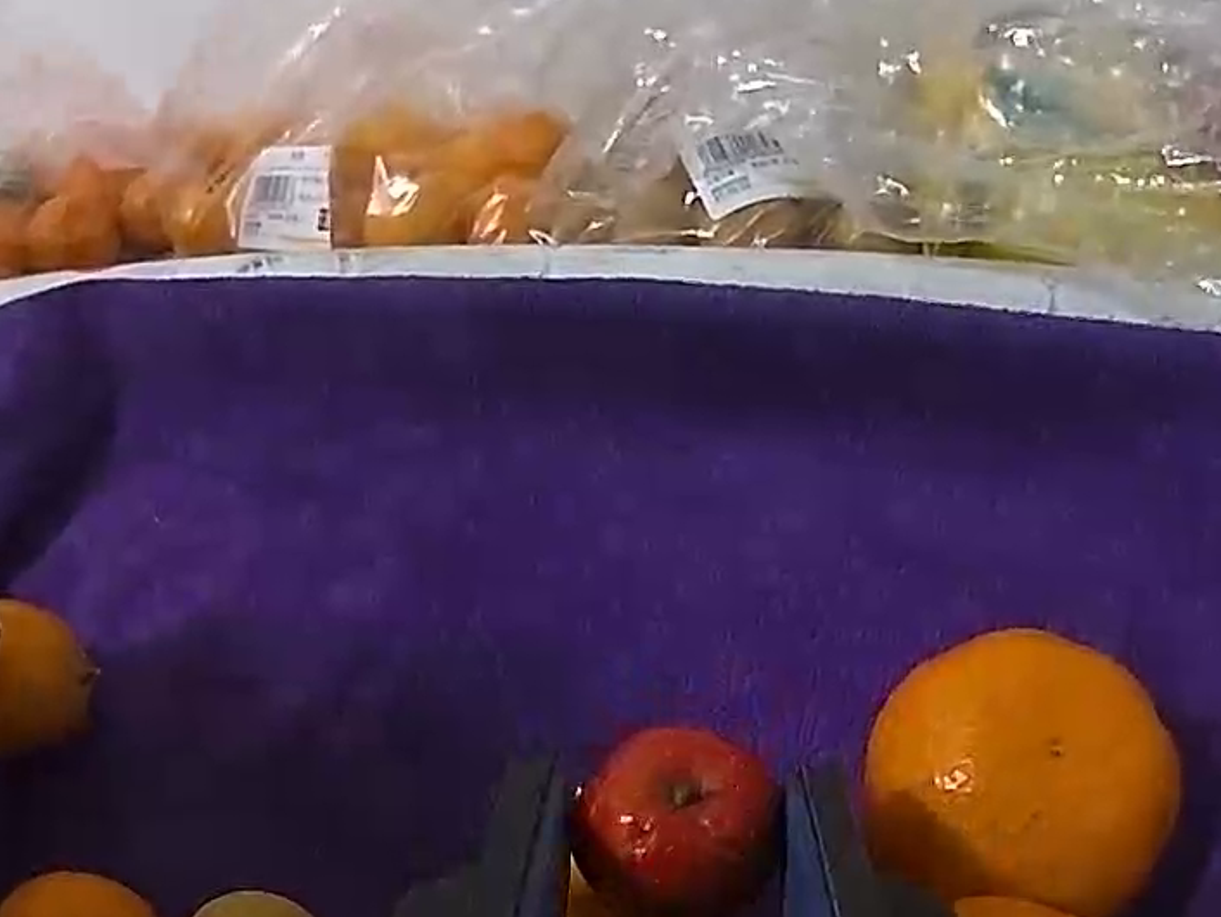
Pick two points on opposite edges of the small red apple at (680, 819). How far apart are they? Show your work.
Physical size ≈ 2.1 cm
Opposite edges: (632, 910), (723, 739)
Size in pixels = sqrt((723 - 632)^2 + (910 - 739)^2) = 194 px
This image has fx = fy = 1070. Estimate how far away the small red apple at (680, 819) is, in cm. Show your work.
Depth = focal length * physical size / size in pixels = 1070 * 2.1 / 194 = 11.6 cm
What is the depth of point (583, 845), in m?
0.114
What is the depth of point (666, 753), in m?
0.115
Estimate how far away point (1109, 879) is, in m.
0.121
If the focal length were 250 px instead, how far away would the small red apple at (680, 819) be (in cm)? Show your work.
Depth = focal length * physical size / size in pixels = 250 * 2.1 / 194 = 2.7 cm
